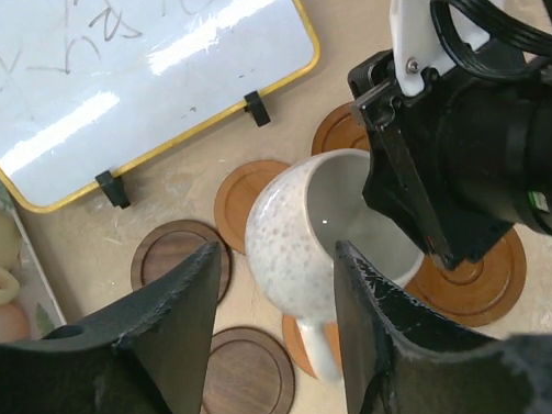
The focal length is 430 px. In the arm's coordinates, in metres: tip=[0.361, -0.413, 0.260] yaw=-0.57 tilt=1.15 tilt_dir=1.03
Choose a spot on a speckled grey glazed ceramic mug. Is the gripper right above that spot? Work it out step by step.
Speckled grey glazed ceramic mug: at (330, 199)
Going straight down, the gripper lands at: (290, 271)
Error right in the picture ≈ 0.023 m
Error up in the picture ≈ 0.053 m
Picture right, in the arm's axes = (cos(yaw), sin(yaw)) = (cos(-0.57), sin(-0.57)) = (0.842, -0.540)
Picture up, in the arm's axes = (-sin(yaw), cos(yaw)) = (0.540, 0.842)
Move = error right × picture right + error up × picture up = 0.023 × (0.842, -0.540) + 0.053 × (0.540, 0.842) = (0.048, 0.032) m
New position = tip + move = (0.361, -0.413) + (0.048, 0.032) = (0.409, -0.381) m
Distance to move = √(0.048² + 0.032²) = 0.058 m
Lined up (within 0.02 m)? 0.058 ≥ 0.02, so no
